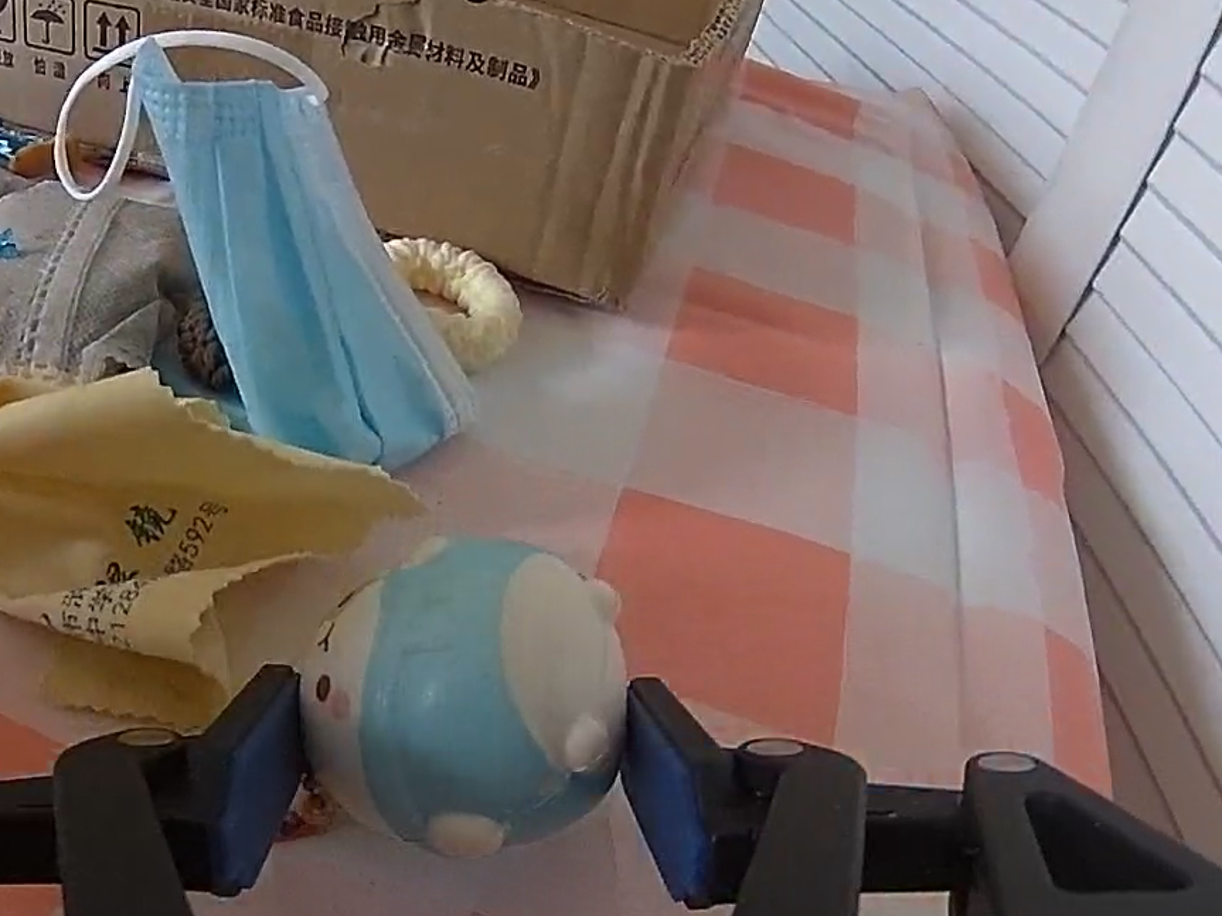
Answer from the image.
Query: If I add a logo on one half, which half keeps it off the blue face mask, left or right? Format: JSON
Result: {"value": "right"}
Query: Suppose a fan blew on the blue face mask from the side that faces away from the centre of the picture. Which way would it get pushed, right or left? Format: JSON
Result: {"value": "right"}
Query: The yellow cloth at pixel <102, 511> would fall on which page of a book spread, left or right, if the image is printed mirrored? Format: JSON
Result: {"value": "right"}
